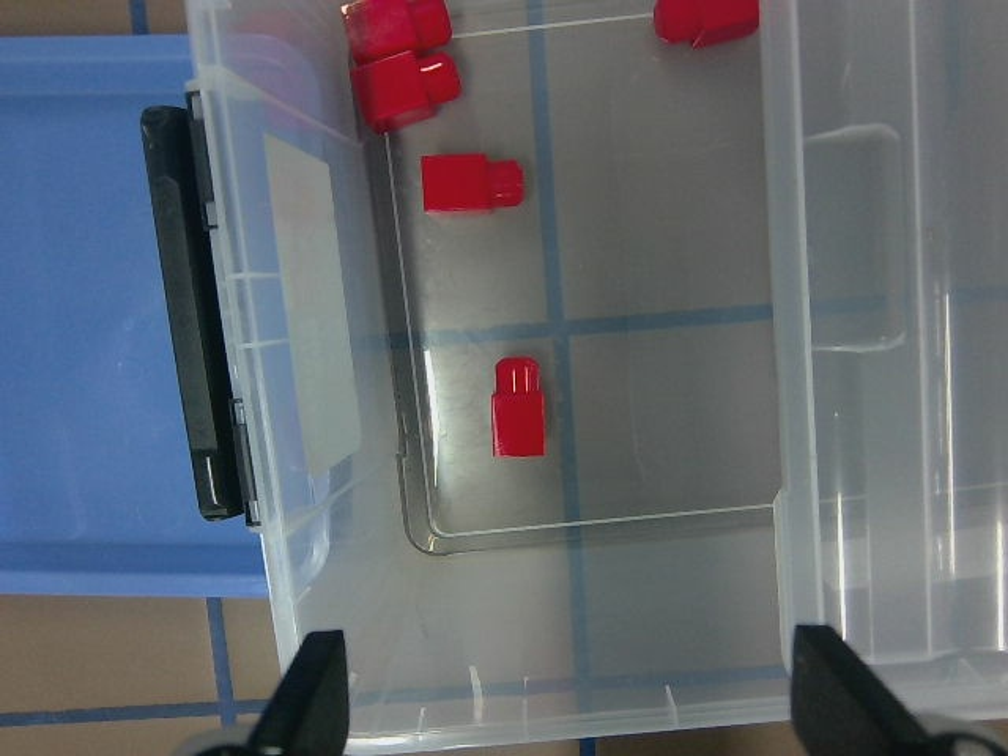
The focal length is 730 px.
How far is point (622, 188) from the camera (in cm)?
44.6
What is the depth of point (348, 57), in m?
0.413
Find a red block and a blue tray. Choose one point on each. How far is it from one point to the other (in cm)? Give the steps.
Red block: at (515, 405), depth ≈ 42.6 cm
Blue tray: at (100, 518), depth ≈ 47.9 cm
Offset in the image plane ≈ 28.3 cm
Depth offset = 47.9 - 42.6 = 5.3 cm
Straight-line distance = sqrt(offset in the image plane^2 + depth offset^2) = sqrt(28.3^2 + 5.3^2) = 28.8 cm
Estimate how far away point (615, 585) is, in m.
0.475
